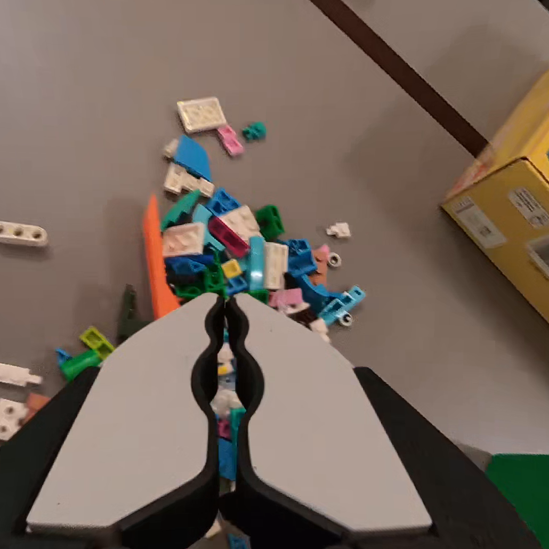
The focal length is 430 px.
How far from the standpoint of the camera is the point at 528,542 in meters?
0.062

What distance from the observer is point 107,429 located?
74mm

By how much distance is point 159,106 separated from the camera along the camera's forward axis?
0.245 m

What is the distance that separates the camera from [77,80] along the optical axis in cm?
23.0

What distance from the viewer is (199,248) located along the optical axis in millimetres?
210

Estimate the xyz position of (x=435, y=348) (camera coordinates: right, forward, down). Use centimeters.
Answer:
(9.6, 27.4, 4.8)

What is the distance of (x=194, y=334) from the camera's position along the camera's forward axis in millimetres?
103

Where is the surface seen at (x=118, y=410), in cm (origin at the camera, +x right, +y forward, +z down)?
(-3.1, 7.9, 2.7)

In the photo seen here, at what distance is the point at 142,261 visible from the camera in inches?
8.51

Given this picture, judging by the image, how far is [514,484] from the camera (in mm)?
239

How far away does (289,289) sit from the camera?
0.767 feet

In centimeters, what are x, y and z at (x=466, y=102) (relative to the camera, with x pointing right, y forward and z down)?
(13.4, 34.5, -11.9)
